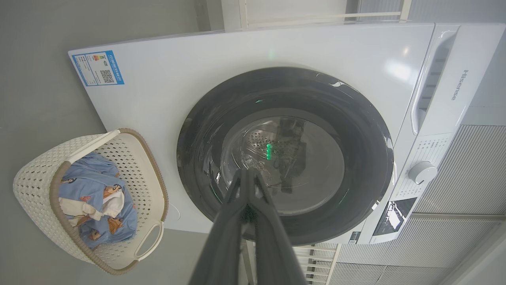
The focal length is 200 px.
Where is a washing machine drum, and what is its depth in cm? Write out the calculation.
Pixel: (282, 122)
Edges: (184, 121), (388, 183)
Span in pixels = √((388 - 184)² + (183 - 121)²) = 213 px
True span ≈ 43.6 cm
Depth = focal length × true span / span in pixels = 200 × 43.6 / 213 = 40.9 cm
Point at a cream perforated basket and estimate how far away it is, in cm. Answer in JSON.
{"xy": [120, 145], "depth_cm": 44.6}
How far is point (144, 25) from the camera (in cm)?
60.9
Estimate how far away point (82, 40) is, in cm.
42.3
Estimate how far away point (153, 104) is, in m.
0.409
